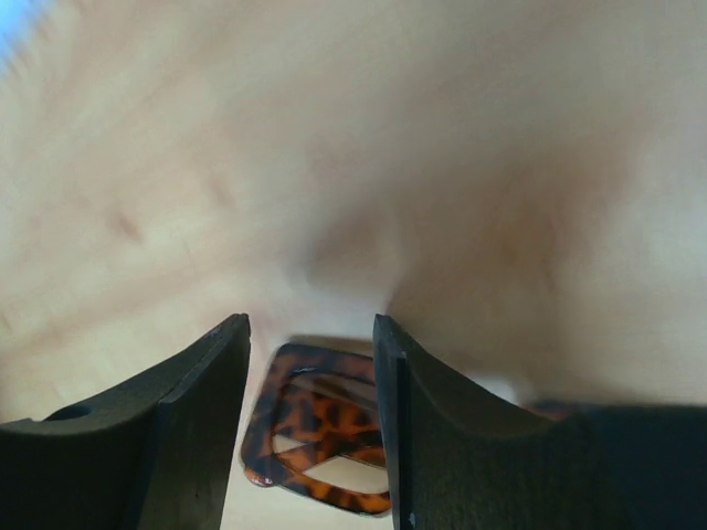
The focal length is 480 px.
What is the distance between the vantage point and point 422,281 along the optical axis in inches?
5.57

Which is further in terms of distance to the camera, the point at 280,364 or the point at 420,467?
the point at 280,364

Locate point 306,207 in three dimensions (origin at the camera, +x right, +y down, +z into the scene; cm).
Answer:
(-1.5, -1.8, 15.1)

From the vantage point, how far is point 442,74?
120mm

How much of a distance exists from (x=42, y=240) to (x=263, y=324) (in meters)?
0.14

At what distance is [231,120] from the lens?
153 millimetres

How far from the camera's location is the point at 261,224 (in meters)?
0.16

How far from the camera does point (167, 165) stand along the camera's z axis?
0.17 meters

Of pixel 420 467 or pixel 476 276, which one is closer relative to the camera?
pixel 420 467

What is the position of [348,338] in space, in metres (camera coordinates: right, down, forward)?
(-0.002, 0.025, 0.160)

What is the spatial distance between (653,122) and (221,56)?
11.9 centimetres

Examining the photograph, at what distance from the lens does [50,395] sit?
0.905 feet

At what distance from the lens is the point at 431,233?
135 millimetres

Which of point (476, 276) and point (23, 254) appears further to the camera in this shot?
point (23, 254)

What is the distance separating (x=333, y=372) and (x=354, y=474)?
35 mm

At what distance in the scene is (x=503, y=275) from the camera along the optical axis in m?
0.13

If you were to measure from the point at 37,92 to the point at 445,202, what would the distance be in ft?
0.59
